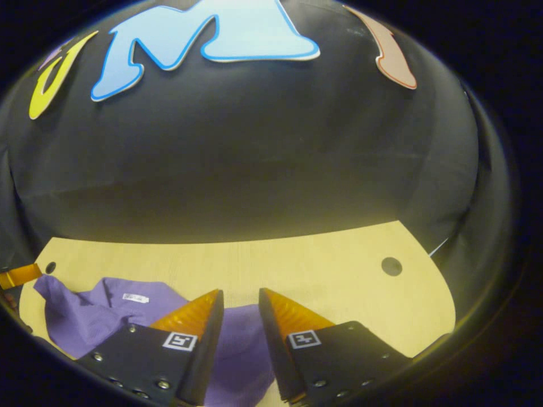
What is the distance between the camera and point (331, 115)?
23.4cm

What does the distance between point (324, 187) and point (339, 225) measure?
0.124 meters

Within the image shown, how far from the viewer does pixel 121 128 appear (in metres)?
0.189

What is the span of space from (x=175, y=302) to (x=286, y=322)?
20.9cm

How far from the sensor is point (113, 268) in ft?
0.818

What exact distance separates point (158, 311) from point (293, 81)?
0.429 meters

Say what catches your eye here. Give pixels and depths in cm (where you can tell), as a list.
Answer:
- table (320, 265): 31.1 cm
- shirt (93, 317)
- black cloth wall (241, 169): 27.0 cm
- white neck label (135, 298): 19.8 cm

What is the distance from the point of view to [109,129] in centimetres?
18.4

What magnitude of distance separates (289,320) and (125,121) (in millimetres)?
342

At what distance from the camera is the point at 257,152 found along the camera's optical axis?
0.257 m

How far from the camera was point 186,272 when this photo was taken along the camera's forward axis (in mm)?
282

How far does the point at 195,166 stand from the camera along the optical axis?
254mm

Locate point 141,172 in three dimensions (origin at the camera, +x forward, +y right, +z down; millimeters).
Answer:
(242, -213, -61)

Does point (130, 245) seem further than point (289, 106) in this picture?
Yes

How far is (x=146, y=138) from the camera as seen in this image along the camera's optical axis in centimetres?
21.1

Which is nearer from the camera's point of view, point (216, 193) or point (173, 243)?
point (216, 193)

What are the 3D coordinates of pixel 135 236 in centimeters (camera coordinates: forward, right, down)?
(32.1, -30.5, 8.4)

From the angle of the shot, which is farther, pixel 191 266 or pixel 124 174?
pixel 191 266
